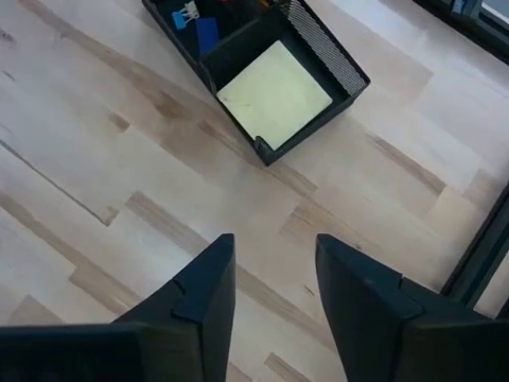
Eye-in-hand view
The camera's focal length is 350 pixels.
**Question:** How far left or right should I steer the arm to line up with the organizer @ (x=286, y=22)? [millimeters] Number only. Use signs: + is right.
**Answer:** +22

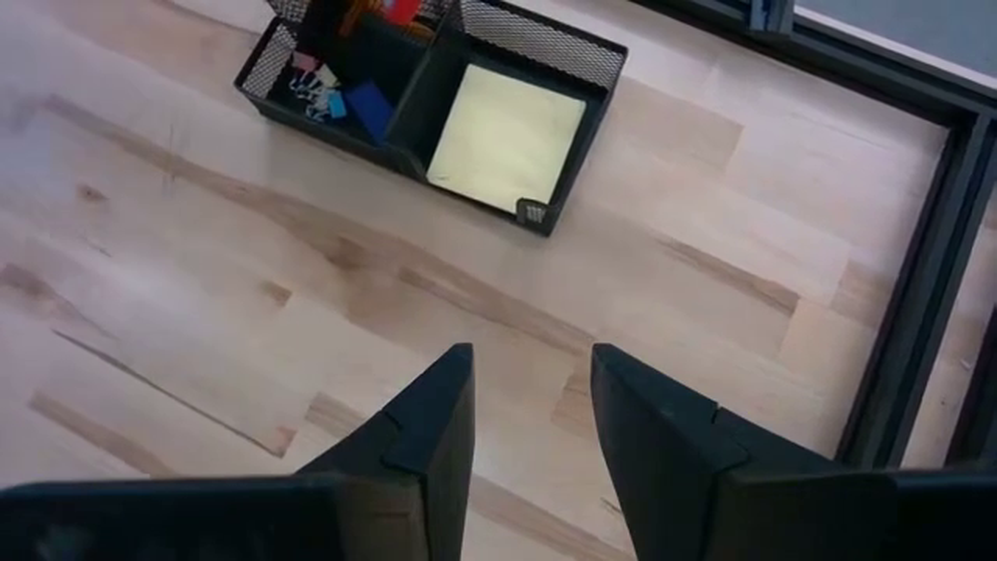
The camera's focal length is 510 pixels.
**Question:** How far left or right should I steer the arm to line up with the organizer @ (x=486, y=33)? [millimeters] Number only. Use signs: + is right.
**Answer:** -17

